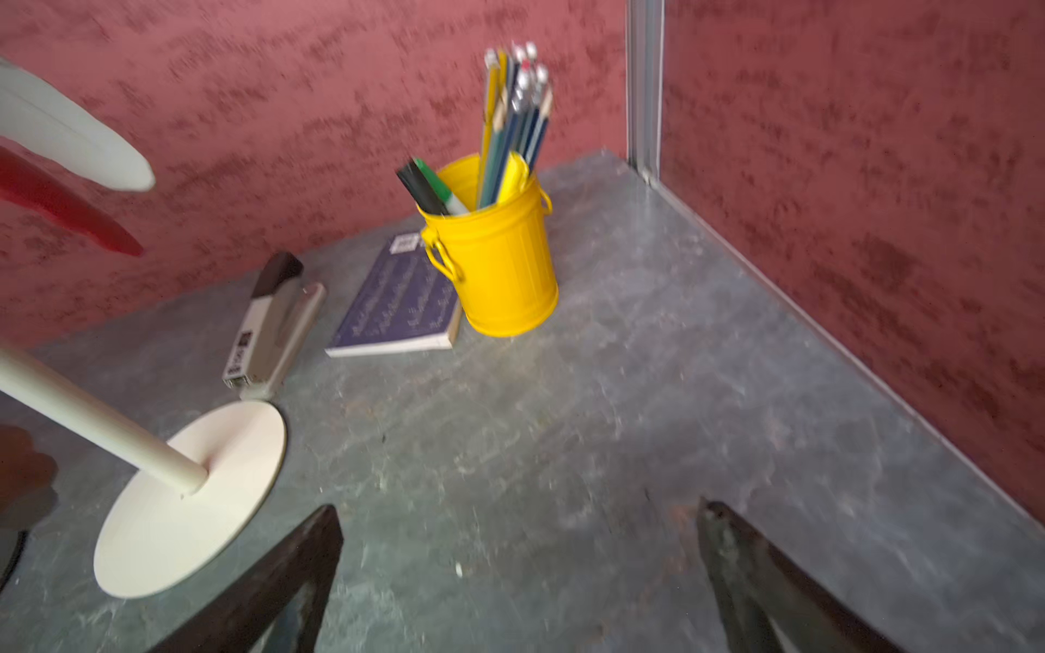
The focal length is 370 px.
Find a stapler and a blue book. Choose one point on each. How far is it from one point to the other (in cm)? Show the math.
Stapler: pixel (284, 302), depth ≈ 37.9 cm
Blue book: pixel (404, 311), depth ≈ 37.0 cm
Offset in the image plane ≈ 12.7 cm
Depth offset = 37.9 − 37.0 = 0.9 cm
Distance = √(offset in the image plane² + depth offset²) = √(12.7² + 0.9²) = 12.7 cm
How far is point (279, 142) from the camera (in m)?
0.441
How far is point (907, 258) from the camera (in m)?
0.234
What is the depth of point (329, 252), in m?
0.515
